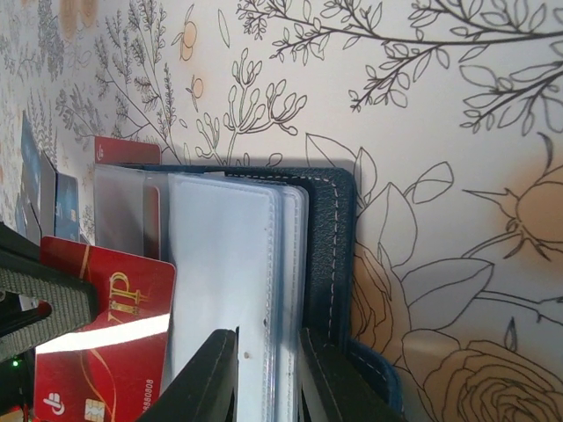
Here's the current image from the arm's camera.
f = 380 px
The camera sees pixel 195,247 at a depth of 12.8 cm.
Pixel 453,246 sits 7.4 cm from the camera.
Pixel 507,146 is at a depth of 6.6 cm.
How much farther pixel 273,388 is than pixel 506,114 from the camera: 3.7 cm.
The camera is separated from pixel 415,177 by 7.9 cm.
